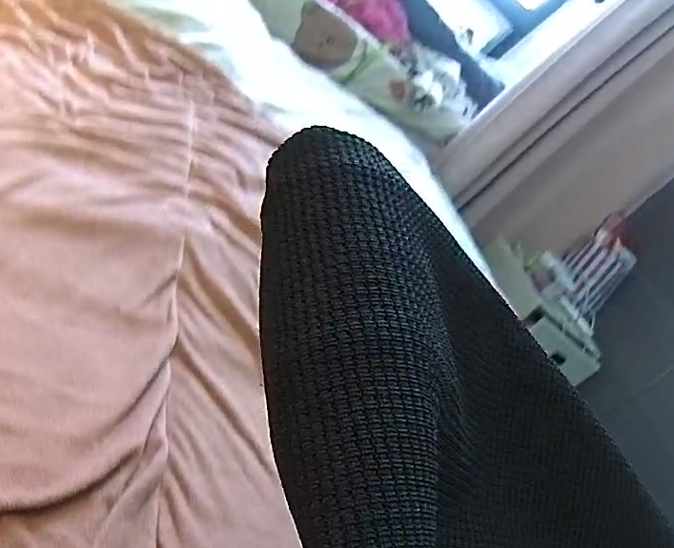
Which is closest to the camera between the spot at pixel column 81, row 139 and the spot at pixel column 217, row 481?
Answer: The spot at pixel column 217, row 481
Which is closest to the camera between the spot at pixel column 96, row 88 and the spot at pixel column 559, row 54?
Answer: The spot at pixel column 96, row 88
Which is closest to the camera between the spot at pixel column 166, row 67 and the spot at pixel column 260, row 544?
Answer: The spot at pixel column 260, row 544
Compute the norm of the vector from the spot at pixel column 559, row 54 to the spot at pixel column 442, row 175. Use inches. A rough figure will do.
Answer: 21 inches
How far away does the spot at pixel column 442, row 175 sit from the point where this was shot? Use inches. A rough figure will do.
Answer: 70 inches
